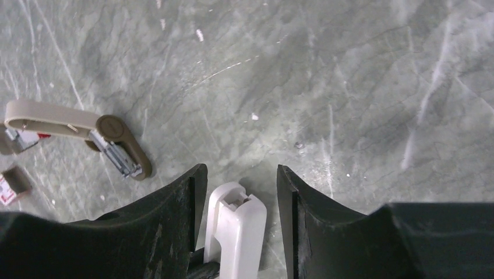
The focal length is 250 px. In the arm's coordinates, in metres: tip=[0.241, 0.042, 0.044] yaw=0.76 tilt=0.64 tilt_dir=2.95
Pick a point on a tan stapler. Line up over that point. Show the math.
Tan stapler: pixel (40, 117)
Spot straight below the gripper: (265, 146)
Error right in the image: about -0.152 m
Error up in the image: about 0.020 m
Image right, in the arm's axes = (cos(yaw), sin(yaw)) = (cos(0.76), sin(0.76)) = (0.725, 0.689)
Image up, in the arm's axes = (-sin(yaw), cos(yaw)) = (-0.689, 0.725)
Move = error right * image right + error up * image up = -0.152 * (0.725, 0.689) + 0.020 * (-0.689, 0.725) = (-0.124, -0.090) m
New position = tip + move = (0.241, 0.042) + (-0.124, -0.090) = (0.117, -0.048) m
Length of the move = sqrt((-0.124)^2 + (-0.090)^2) = 0.153 m
Lined up before the move (within 0.02 m)? 0.153 >= 0.02, so no
